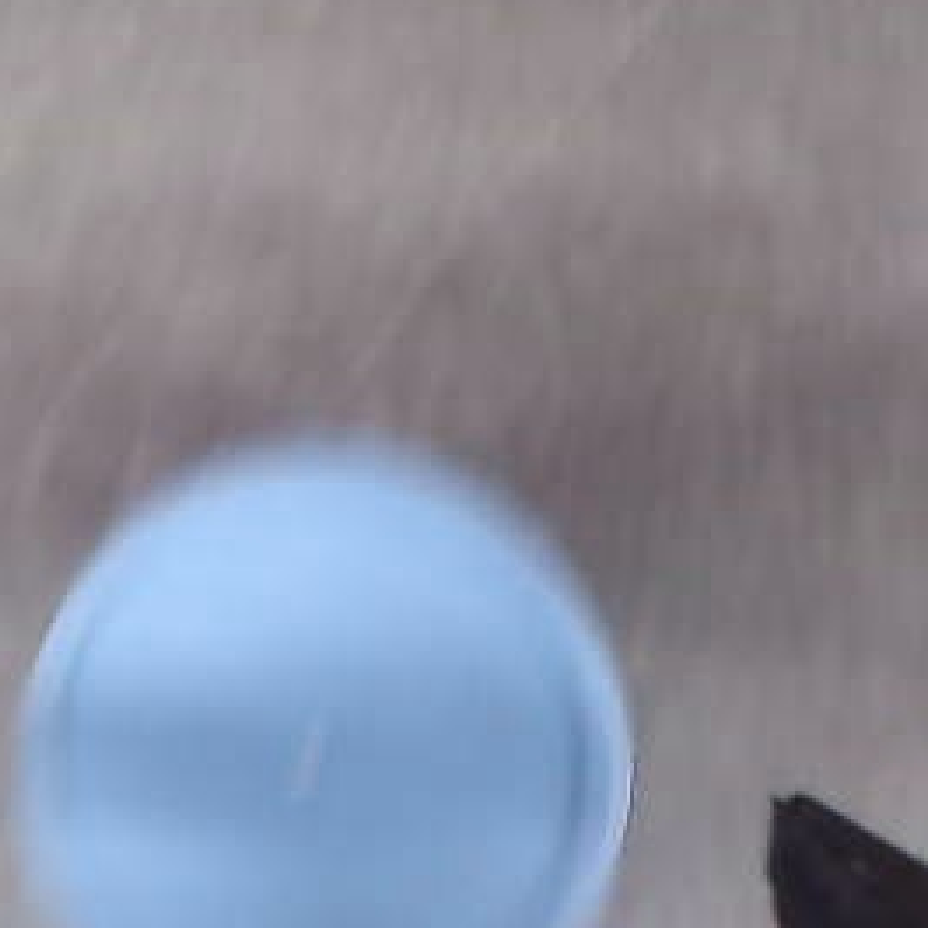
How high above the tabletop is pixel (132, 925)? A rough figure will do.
It's 4 inches up.

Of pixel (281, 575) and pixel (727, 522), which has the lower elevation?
Pixel (727, 522) is lower.

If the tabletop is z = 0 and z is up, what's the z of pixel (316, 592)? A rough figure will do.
Its height is 4 inches.

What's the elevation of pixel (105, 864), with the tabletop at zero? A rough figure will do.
Its height is 4 inches.

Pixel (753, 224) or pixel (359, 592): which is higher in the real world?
Pixel (359, 592) is higher.

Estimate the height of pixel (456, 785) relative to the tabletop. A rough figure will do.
It's 4 inches up.

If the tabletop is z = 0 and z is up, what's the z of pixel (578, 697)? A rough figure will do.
It's 4 inches up.

